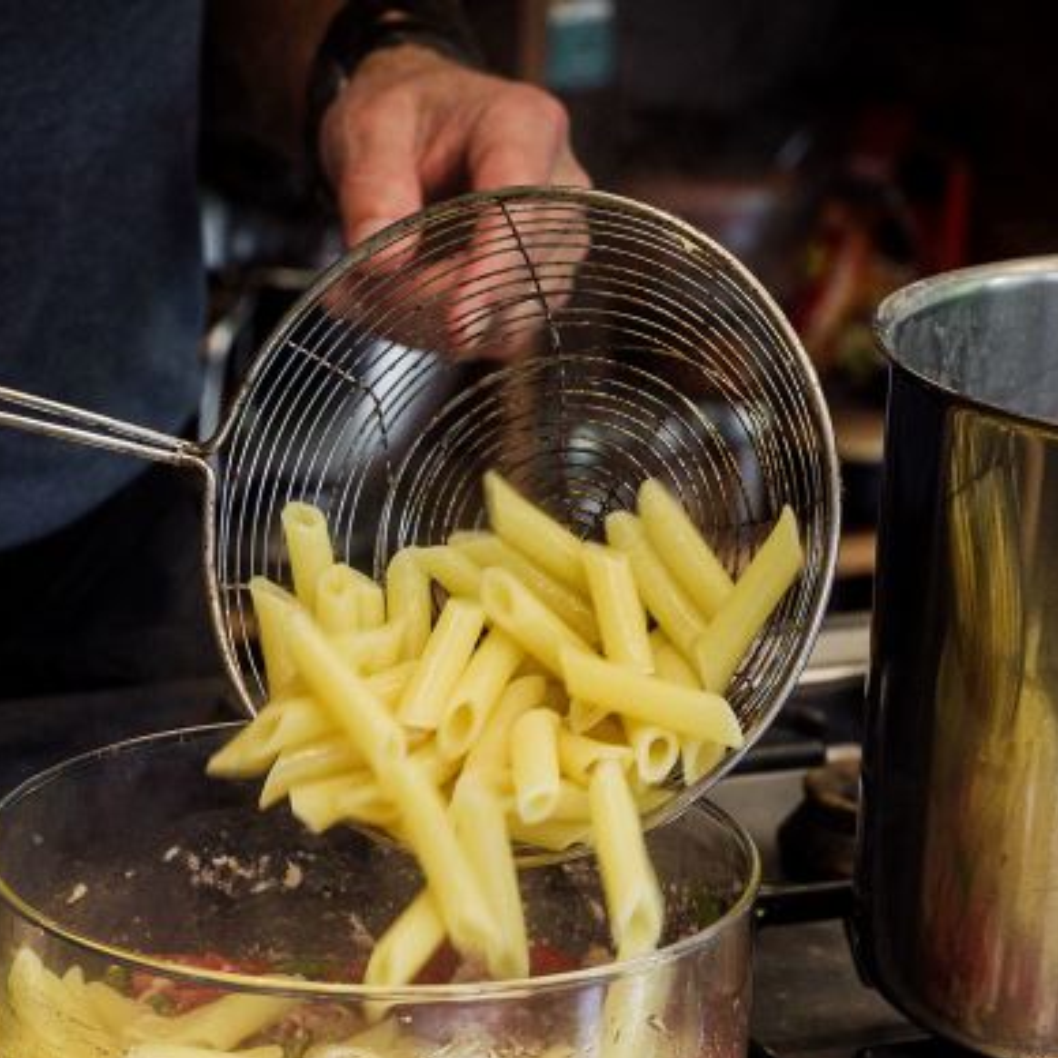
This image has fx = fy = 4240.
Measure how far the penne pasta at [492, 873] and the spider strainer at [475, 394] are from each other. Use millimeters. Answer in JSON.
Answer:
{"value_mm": 195}
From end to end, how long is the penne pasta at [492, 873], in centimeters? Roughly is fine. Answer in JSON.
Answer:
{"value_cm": 5}
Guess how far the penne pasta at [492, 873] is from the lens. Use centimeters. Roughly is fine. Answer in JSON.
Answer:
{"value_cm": 103}
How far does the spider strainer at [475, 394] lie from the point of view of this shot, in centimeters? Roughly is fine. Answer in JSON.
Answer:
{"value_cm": 118}
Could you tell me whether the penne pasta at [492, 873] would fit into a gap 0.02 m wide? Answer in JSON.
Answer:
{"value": true}
